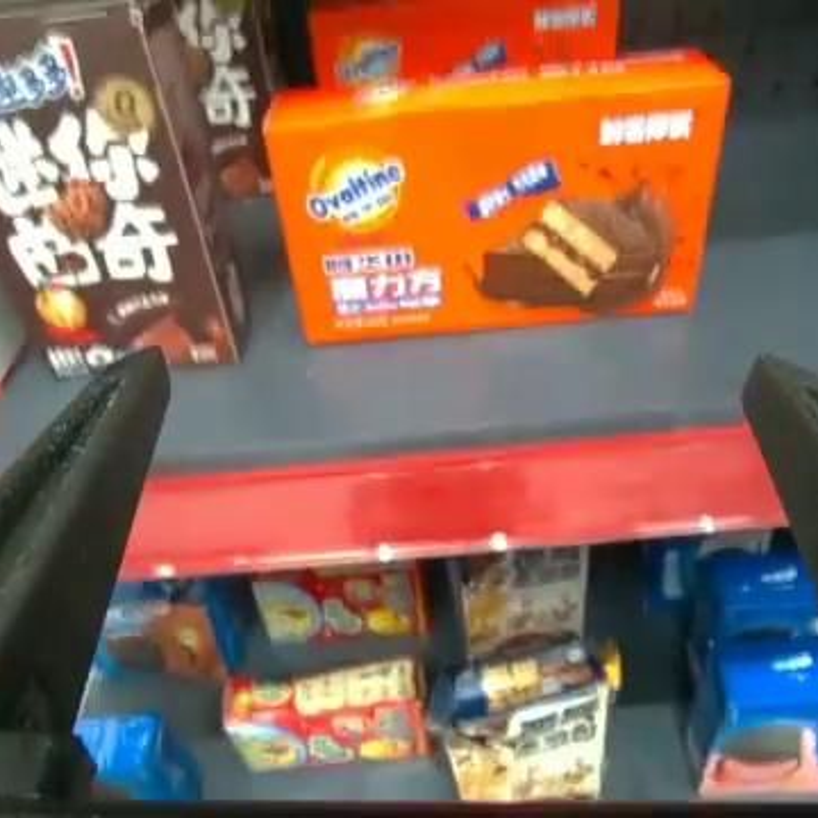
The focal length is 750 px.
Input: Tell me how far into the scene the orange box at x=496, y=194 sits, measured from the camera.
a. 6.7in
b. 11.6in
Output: b
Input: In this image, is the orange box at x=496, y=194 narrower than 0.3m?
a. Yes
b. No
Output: a
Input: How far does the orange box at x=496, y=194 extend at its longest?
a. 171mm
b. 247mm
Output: a
